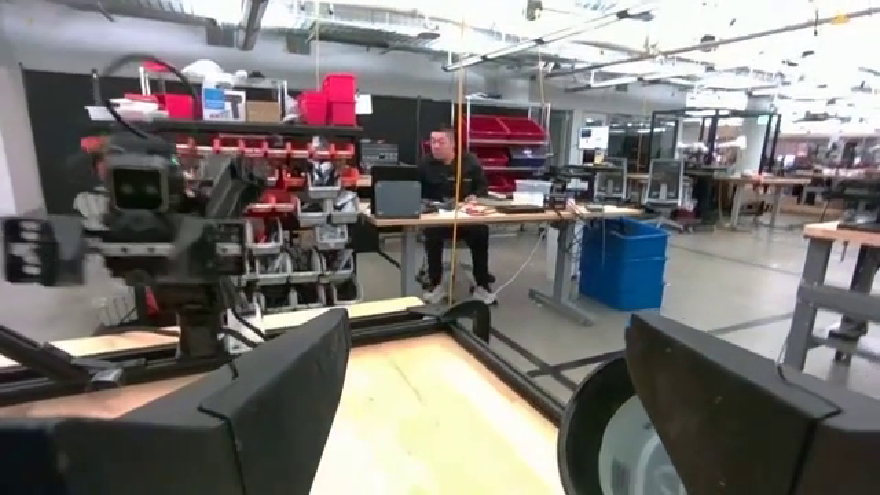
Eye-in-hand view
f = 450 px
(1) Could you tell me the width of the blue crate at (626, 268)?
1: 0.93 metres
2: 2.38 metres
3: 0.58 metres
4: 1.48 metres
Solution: 3
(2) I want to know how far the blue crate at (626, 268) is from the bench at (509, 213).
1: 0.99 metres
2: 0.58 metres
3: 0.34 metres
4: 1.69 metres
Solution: 1
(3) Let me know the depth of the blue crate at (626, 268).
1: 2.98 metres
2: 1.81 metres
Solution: 1
